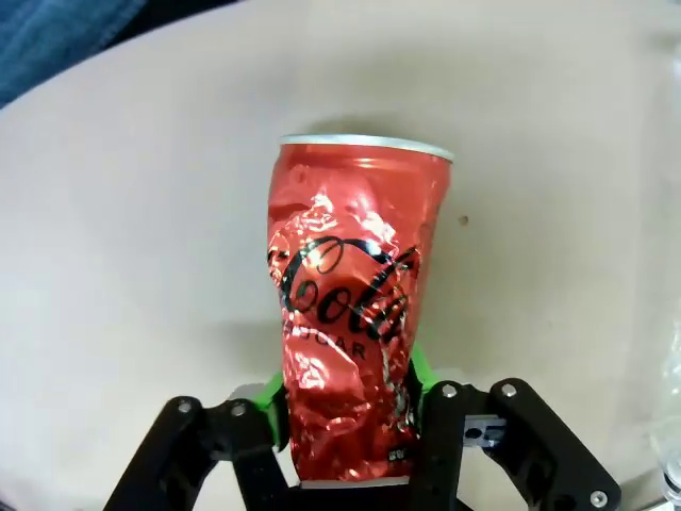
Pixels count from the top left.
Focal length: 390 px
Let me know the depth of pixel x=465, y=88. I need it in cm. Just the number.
12.5
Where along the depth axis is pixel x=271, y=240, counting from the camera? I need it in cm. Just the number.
10.8
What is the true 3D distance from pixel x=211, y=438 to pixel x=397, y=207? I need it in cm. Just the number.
8.3
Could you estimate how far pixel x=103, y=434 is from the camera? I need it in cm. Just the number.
19.3
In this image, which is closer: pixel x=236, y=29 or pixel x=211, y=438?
pixel x=211, y=438
